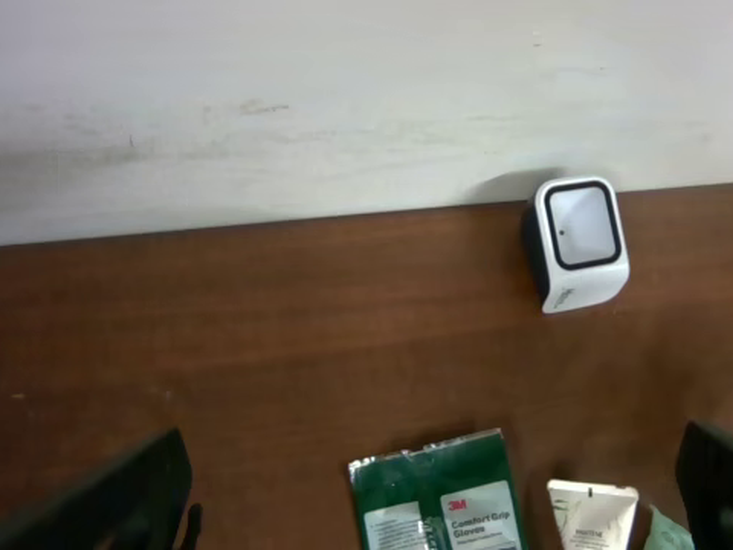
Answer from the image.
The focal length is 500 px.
**Up or down, going by the wrist camera, to point the end effector at the green pack? Answer in a sentence.**
Go down.

**Compute the depth of the packet at (593, 506) in camera coordinates. Measure in mm. Roughly is fine. Tell me briefly.**
Around 428 mm.

**Still short of the green pack after the jaws advance 510 mm straight ahead? Yes or no?**
No.

**How far do the fingertips need to slide left or right to match up with the packet at (593, 506), in mm? Roughly is fine. Answer in a sentence.**
My estimate is 136 mm to the right.

**up/down in my cam frame to face the packet at (593, 506)
Tell me briefly.**
Looks like down.

